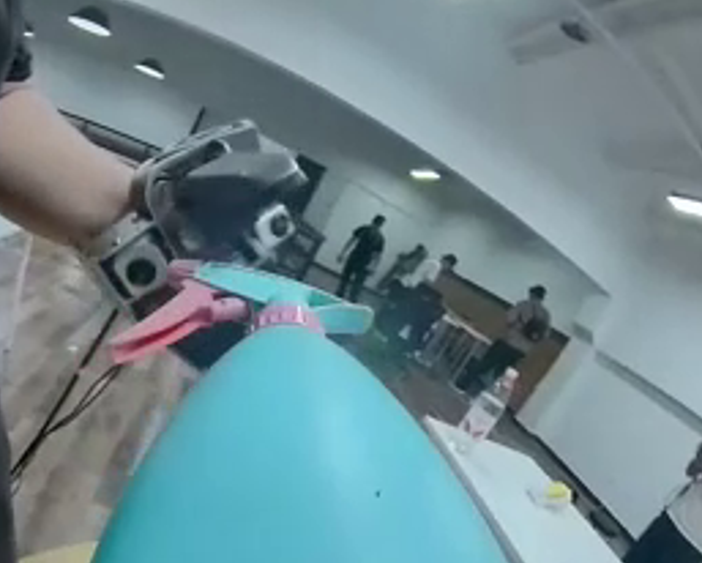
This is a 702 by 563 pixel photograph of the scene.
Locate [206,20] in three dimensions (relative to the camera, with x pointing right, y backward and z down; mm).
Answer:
(-1244, -3521, -2434)

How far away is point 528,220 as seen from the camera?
4.682m

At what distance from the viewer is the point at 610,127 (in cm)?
412.7

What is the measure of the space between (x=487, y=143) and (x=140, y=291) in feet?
15.104

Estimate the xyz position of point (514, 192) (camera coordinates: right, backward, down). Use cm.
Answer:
(179.1, -454.7, -101.6)

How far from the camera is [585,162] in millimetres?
4564

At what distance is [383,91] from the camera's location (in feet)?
13.167

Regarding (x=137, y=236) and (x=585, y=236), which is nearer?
(x=137, y=236)

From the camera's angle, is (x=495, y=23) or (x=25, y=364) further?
(x=495, y=23)

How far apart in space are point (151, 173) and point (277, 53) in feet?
13.306

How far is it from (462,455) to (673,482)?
13.584 feet

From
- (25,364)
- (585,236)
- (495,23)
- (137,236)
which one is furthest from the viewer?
(585,236)

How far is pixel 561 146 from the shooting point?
175.77 inches

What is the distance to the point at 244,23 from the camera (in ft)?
11.791

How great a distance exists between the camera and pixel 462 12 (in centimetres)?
382.6

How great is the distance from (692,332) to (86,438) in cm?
577.7

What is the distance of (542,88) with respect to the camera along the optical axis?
421.5 centimetres

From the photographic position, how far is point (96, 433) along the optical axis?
1641 mm

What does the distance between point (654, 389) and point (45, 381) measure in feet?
19.030

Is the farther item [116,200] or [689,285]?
[689,285]

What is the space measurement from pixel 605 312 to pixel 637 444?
5.870ft

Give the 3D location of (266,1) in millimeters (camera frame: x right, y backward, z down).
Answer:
(-710, -3568, -2590)

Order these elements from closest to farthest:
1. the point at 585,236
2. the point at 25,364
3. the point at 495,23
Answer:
the point at 25,364 → the point at 495,23 → the point at 585,236
